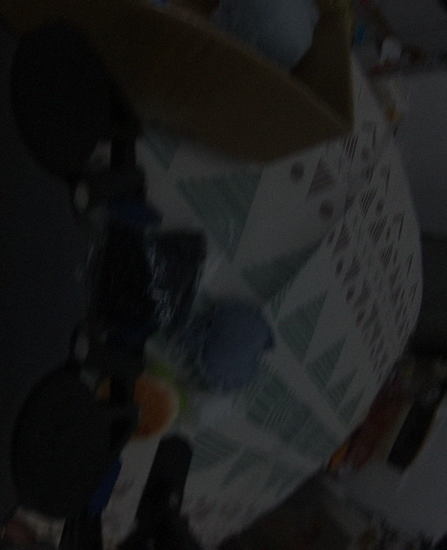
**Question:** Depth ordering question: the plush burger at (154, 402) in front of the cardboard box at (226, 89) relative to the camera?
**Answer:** no

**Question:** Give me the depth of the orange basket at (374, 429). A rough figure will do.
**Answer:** 0.36 metres

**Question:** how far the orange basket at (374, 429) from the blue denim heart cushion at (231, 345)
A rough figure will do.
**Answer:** 0.45 metres

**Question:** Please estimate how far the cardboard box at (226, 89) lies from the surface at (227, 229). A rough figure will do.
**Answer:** 0.10 metres

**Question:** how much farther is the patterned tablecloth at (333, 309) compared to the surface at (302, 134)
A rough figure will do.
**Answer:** 0.15 metres

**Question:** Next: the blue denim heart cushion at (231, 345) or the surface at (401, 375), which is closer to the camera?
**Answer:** the blue denim heart cushion at (231, 345)

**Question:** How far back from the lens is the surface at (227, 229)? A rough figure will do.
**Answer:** 0.18 metres

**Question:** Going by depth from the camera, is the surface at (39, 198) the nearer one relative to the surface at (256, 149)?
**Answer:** yes

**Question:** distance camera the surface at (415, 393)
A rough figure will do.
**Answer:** 0.45 metres

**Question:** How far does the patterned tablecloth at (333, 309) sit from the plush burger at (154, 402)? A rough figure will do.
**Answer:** 0.21 metres

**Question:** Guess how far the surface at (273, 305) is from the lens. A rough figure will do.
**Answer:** 0.20 metres

